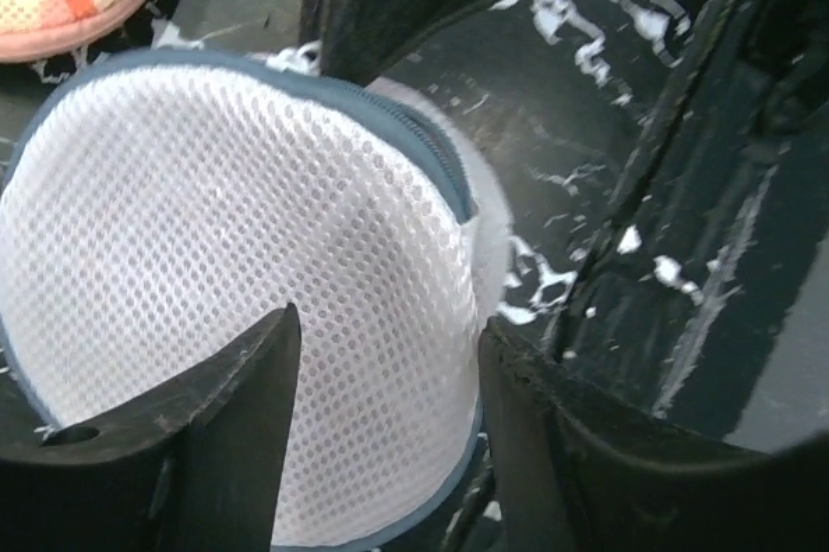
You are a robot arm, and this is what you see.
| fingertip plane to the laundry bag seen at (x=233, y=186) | 0.026 m |
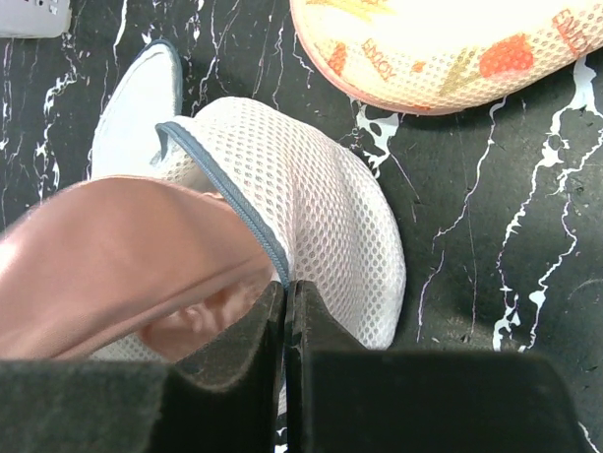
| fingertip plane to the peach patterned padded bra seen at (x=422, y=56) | 0.097 m |
